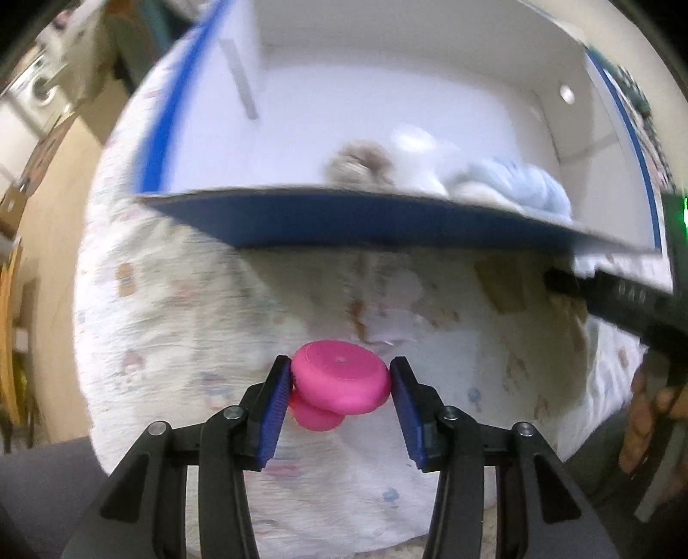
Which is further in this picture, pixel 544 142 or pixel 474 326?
pixel 544 142

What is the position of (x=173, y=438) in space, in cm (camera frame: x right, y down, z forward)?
(-5.4, 4.7, 6.3)

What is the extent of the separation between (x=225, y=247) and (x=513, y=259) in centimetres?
23.2

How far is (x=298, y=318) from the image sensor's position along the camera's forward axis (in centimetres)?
16.9

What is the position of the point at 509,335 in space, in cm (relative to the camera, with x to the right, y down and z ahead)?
(13.4, 3.4, 17.9)

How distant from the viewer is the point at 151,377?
148 mm

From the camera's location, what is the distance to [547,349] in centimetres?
17.9

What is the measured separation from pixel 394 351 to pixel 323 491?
0.355 ft

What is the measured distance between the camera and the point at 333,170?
0.19m

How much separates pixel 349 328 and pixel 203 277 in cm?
10.7

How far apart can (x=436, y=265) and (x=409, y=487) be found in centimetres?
16.2

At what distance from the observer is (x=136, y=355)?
0.15m

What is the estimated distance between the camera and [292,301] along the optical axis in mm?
172

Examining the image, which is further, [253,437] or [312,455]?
[312,455]

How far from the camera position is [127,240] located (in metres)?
0.17

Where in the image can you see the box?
[387, 223]

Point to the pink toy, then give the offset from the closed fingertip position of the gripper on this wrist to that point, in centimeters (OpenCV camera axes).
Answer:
(339,382), offset (0.0, 0.1, -3.0)

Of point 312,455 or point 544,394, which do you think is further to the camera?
point 544,394

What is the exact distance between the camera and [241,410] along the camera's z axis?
7.8cm
